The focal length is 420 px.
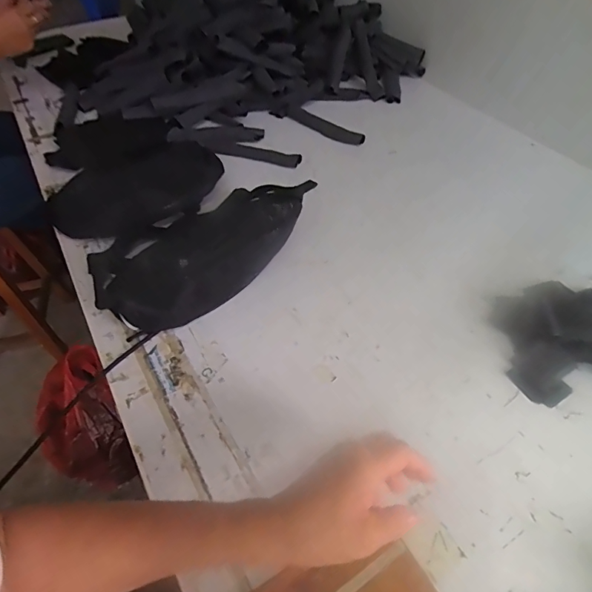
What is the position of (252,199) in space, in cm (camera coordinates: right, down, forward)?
(-6.3, -13.9, 60.4)

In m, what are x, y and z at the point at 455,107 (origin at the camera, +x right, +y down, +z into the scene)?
(0.355, -0.419, 0.934)

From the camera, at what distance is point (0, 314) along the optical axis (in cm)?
162.8

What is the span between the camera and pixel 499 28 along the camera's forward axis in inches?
52.19

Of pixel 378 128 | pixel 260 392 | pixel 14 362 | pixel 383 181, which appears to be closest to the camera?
pixel 260 392

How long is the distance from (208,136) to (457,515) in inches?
29.96

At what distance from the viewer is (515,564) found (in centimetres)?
37.2

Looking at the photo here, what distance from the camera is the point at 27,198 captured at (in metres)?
0.86

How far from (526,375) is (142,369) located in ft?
1.50

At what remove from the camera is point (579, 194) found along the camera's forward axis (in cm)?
71.3

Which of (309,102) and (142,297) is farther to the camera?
(309,102)

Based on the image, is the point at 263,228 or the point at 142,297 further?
the point at 263,228

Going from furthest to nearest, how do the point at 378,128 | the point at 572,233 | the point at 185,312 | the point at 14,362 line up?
the point at 14,362, the point at 378,128, the point at 572,233, the point at 185,312

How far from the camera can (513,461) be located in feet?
1.41

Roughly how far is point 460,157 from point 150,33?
71.7cm

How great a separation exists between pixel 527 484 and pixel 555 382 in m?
0.13

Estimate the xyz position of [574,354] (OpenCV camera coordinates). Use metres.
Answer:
(0.326, 0.069, 0.491)

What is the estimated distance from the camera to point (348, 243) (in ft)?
2.13

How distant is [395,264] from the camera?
2.081 ft

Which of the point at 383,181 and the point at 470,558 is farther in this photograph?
the point at 383,181

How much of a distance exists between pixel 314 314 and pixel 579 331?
12.52 inches

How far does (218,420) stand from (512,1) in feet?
4.99

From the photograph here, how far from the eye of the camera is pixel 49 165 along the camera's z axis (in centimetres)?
84.6
